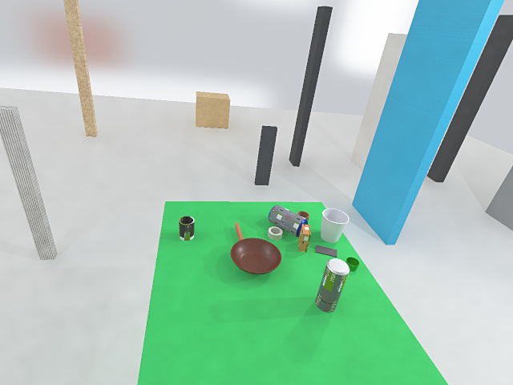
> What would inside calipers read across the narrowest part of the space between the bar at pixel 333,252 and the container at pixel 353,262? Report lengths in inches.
1.3 inches
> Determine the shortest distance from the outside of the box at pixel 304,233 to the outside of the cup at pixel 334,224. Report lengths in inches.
2.2 inches
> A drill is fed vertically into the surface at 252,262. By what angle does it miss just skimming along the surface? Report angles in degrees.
90 degrees
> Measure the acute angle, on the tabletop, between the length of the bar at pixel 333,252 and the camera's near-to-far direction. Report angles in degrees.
81 degrees
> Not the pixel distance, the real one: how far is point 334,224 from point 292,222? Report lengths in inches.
5.1 inches
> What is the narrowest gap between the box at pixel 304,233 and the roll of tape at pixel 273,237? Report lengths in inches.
2.1 inches
